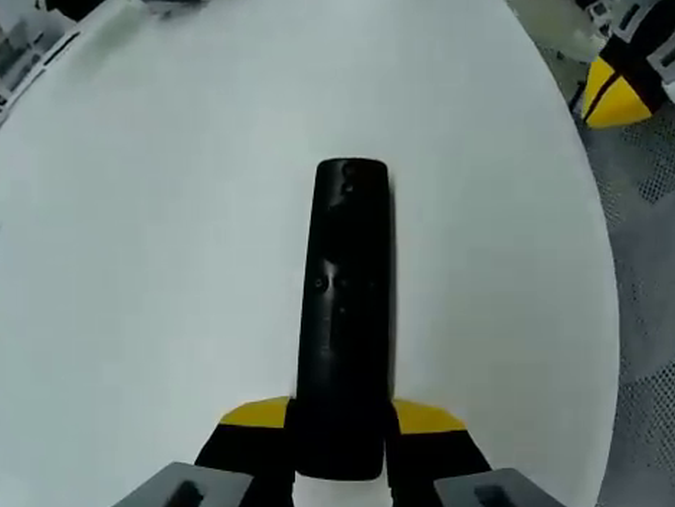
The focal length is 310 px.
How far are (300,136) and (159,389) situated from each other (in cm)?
17.3

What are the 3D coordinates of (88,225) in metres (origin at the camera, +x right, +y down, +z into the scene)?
(-0.188, -0.020, 0.172)

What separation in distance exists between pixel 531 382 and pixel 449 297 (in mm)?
65

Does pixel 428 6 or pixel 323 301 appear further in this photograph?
pixel 428 6

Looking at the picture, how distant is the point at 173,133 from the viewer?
0.637 ft

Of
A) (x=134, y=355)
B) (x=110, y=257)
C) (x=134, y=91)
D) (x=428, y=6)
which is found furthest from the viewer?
(x=428, y=6)

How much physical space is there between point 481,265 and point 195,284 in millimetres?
153

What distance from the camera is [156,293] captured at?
0.497ft

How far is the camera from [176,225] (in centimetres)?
16.6

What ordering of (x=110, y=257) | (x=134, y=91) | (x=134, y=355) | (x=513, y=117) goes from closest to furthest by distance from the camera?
(x=134, y=355), (x=110, y=257), (x=513, y=117), (x=134, y=91)

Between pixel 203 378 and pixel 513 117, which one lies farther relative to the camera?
pixel 513 117

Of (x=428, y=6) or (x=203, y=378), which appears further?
(x=428, y=6)

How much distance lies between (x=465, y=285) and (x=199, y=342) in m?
0.14

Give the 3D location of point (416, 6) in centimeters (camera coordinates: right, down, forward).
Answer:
(8.8, -27.8, 25.1)

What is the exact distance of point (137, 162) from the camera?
188 millimetres

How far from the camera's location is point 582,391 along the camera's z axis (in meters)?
0.12

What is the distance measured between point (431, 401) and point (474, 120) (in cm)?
17.9

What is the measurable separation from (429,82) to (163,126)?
211 mm

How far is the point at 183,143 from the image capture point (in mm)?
189

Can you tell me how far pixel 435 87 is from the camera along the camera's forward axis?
19.6 cm

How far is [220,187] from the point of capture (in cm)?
17.2

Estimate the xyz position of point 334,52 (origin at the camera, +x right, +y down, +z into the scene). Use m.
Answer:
(-0.003, -0.168, 0.216)

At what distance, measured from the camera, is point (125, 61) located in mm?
256
